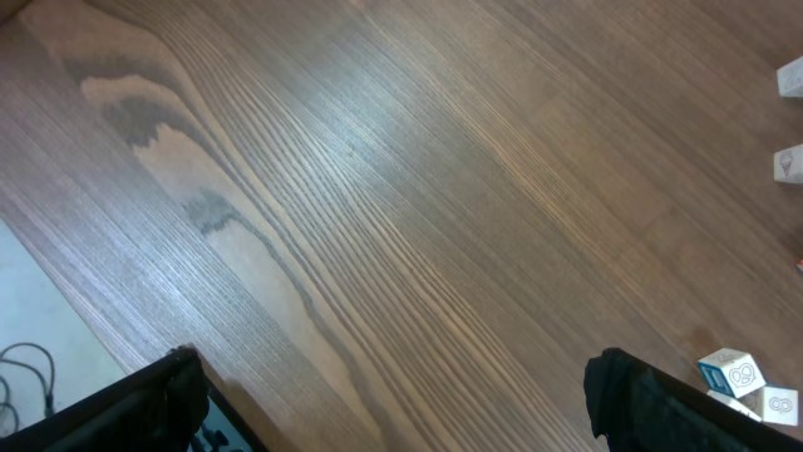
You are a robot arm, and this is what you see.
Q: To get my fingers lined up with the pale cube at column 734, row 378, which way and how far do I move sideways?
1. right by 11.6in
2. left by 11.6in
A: 1
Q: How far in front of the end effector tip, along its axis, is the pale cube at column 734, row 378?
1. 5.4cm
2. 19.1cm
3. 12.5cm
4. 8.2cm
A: 2
